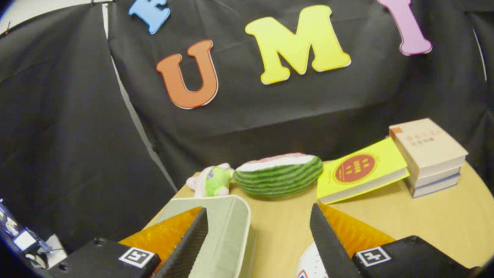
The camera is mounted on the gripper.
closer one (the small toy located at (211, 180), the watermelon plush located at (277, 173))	watermelon plush
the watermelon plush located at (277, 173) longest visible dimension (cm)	29
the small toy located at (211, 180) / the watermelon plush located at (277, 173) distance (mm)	246
